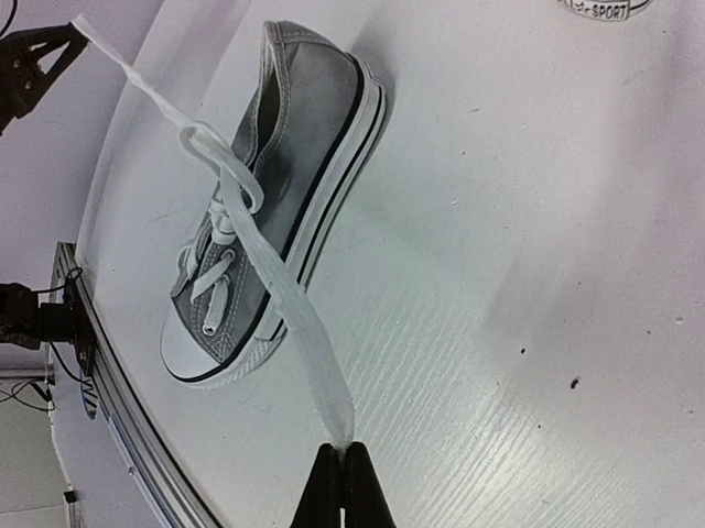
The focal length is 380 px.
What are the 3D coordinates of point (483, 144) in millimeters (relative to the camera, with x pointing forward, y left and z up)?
(175, -69, 60)

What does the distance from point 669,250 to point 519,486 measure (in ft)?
0.41

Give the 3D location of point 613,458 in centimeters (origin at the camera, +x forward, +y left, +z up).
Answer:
(12.3, -11.8, -8.5)

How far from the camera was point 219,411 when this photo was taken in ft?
0.92

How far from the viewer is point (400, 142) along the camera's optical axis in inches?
7.99

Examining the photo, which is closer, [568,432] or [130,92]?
[568,432]

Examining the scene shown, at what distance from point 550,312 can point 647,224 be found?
0.194 feet

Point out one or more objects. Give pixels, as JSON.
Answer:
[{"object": "lace", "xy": [292, 318]}]

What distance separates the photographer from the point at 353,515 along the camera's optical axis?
62mm

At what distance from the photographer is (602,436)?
0.13 m

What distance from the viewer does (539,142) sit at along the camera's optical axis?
15.7cm

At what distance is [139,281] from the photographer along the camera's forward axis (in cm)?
38.9

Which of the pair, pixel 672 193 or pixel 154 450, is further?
pixel 154 450

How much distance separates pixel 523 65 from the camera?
16.2cm

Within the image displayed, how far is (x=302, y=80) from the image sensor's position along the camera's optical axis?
18.8 centimetres

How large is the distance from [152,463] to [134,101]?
1.634 feet

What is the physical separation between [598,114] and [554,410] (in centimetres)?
13.7

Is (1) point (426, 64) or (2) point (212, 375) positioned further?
(2) point (212, 375)
